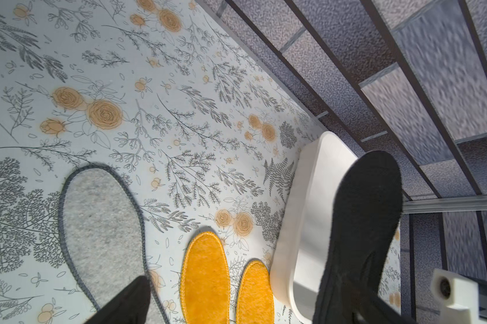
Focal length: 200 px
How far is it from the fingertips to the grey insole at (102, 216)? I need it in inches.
About 8.6 in straight-line.
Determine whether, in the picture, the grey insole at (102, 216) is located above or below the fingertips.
The grey insole at (102, 216) appears above the fingertips in the picture.
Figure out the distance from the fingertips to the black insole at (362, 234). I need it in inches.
That's about 7.7 in.
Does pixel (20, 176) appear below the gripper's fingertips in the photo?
No.
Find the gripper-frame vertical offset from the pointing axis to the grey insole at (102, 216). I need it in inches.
Go 2.4 in down.
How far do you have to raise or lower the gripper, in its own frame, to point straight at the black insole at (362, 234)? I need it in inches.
You'd move 3.0 in down.
